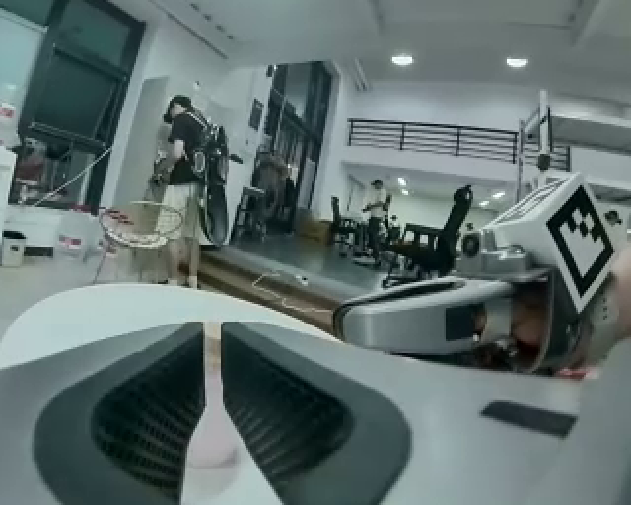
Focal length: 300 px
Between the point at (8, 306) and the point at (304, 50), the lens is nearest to the point at (8, 306).
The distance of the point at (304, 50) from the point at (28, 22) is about 9.3 feet.
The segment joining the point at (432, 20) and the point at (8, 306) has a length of 13.1 feet.
